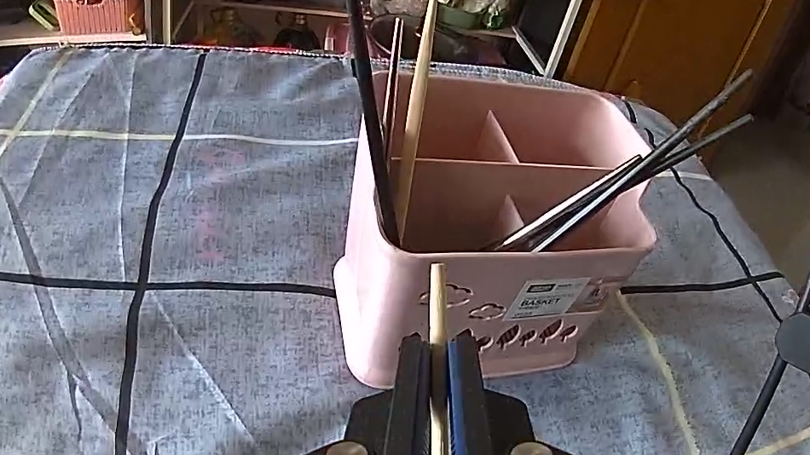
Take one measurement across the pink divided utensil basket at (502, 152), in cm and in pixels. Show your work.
Real size ≈ 17.2 cm
Opposite edges: (480, 80), (504, 374)
Size in pixels = √((504 - 480)² + (374 - 80)²) = 295 px
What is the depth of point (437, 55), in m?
1.33
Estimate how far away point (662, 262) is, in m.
0.41
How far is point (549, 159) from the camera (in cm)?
30.7
